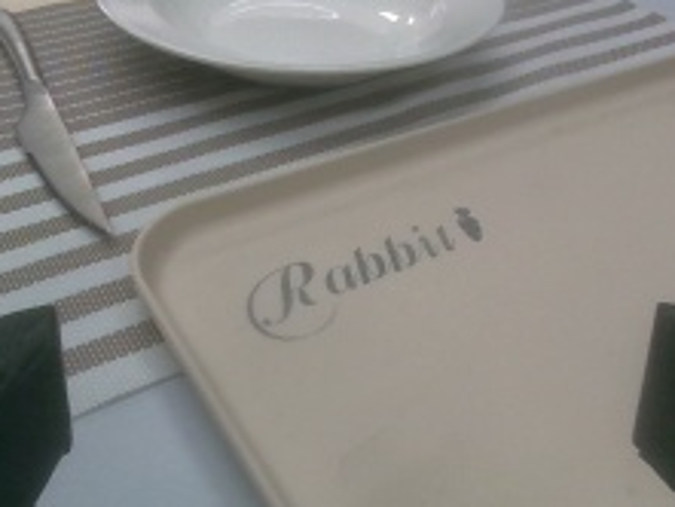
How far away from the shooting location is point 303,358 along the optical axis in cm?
20.3

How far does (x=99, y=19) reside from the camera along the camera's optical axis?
15.14 inches

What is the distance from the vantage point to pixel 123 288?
22.1 centimetres

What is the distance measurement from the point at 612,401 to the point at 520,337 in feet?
0.108

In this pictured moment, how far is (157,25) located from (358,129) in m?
0.110

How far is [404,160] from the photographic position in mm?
284

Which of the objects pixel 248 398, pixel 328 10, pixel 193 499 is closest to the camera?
pixel 193 499

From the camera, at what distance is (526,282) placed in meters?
0.238

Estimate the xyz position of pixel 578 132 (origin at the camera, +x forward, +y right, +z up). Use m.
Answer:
(0.318, 0.110, 0.055)

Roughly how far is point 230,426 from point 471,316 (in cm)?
9.3

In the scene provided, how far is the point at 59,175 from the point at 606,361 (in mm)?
215

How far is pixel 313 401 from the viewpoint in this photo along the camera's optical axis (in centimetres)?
19.1

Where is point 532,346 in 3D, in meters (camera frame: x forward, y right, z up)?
(0.216, 0.062, -0.030)

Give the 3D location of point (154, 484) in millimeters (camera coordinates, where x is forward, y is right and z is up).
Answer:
(169, -49, -61)

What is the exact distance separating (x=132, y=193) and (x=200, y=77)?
0.101 metres

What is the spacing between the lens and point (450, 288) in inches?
9.15

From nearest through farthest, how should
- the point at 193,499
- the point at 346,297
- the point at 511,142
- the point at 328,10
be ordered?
the point at 193,499, the point at 346,297, the point at 511,142, the point at 328,10

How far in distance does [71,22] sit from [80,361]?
0.852ft

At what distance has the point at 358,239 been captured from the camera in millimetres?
247

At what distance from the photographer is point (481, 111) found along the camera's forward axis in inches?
12.02

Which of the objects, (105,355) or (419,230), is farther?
(419,230)

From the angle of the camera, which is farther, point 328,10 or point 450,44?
point 328,10

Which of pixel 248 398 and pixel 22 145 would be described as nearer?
pixel 248 398
